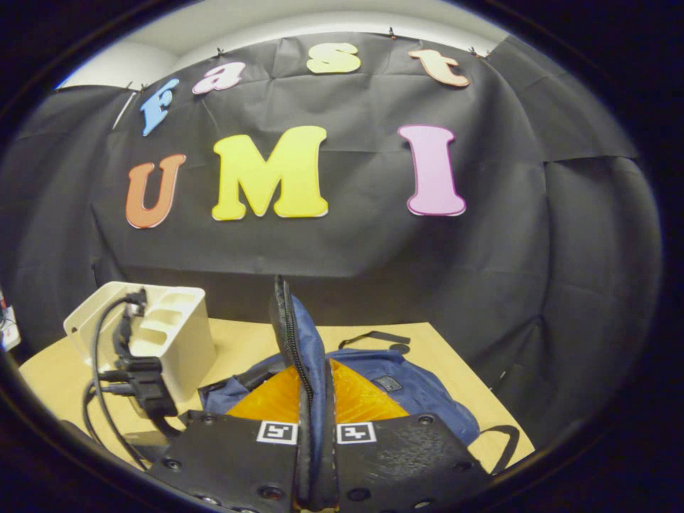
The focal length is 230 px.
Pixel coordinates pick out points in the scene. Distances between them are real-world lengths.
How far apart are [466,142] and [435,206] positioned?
0.873 feet

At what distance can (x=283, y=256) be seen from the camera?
63.4 cm

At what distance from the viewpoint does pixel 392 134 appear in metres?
0.57

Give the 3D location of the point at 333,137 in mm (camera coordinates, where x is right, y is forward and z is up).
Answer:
(-12, 588, 383)

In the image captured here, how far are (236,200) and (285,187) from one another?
15.2cm

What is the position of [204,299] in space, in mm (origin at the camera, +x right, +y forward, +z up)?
(-281, 413, -96)

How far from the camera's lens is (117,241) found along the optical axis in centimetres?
61.7

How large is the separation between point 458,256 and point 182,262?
0.85 meters

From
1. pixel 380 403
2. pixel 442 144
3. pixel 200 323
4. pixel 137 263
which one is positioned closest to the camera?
pixel 380 403

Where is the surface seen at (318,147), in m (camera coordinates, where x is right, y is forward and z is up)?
(-0.055, 0.593, 0.348)

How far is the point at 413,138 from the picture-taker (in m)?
0.56

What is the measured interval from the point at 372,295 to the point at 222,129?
775 mm

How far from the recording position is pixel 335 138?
23.13 inches

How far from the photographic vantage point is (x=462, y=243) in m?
0.60

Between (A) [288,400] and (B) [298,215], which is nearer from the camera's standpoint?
(A) [288,400]

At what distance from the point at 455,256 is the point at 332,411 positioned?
637 millimetres

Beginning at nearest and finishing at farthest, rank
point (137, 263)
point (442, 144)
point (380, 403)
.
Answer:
1. point (380, 403)
2. point (442, 144)
3. point (137, 263)

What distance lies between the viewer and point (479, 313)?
64.4 centimetres

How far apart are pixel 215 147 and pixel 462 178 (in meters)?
0.75

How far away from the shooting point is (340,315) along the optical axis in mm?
679

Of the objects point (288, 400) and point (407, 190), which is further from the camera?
point (407, 190)

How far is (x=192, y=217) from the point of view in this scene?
2.038 feet
